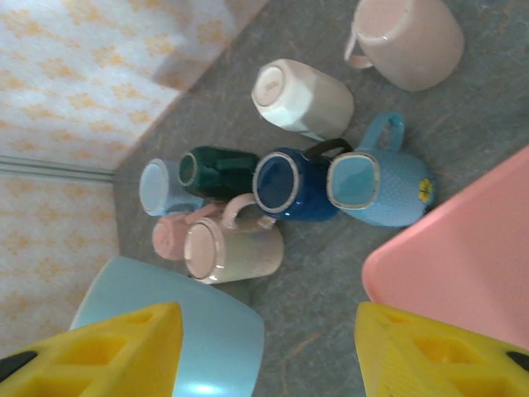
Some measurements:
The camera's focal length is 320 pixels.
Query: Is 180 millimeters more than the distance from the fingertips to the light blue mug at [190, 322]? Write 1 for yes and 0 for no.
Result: 1
